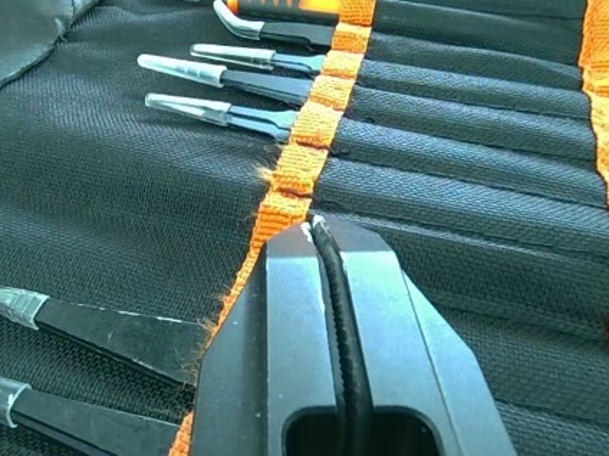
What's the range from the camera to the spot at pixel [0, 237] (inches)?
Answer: ~4.9in
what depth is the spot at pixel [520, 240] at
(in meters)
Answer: ~0.115m
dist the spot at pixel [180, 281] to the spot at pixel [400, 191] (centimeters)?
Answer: ~5.3cm
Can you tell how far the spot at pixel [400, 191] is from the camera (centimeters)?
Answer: ~13.0cm
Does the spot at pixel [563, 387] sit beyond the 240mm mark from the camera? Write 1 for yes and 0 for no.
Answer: 0
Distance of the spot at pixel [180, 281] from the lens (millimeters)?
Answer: ~120mm
